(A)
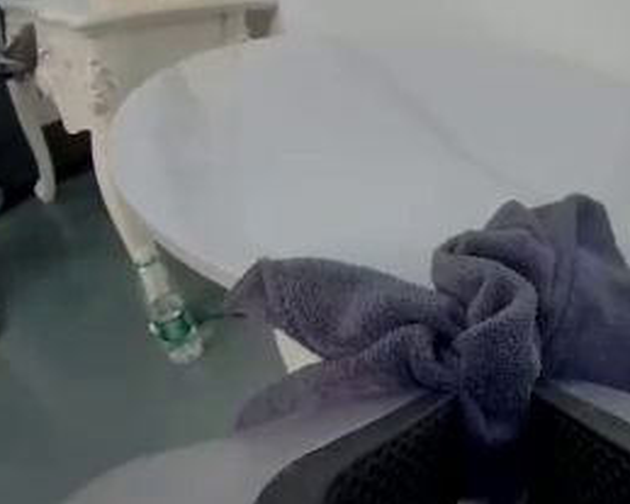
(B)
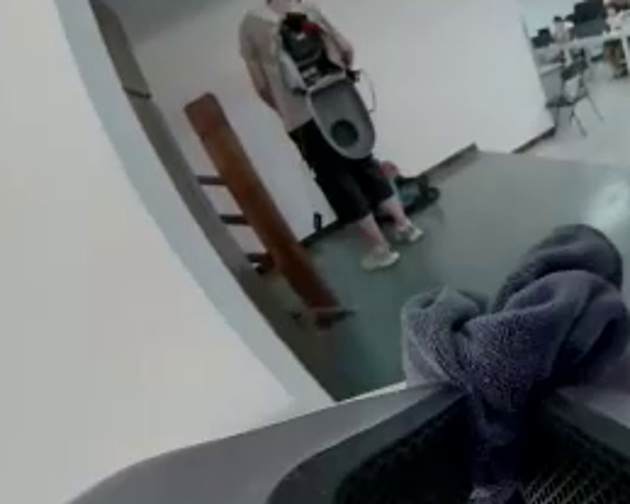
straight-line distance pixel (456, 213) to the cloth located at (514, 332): 245.4 cm
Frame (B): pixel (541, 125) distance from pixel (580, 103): 70.2 cm
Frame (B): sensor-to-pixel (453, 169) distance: 311.0 cm
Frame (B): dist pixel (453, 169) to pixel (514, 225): 139.6 cm
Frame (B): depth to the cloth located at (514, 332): 9.1 cm
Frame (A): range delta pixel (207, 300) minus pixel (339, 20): 42.0 cm
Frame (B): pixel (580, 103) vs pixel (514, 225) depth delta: 127.1 cm
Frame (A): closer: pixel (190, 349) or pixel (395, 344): Pixel (395, 344)
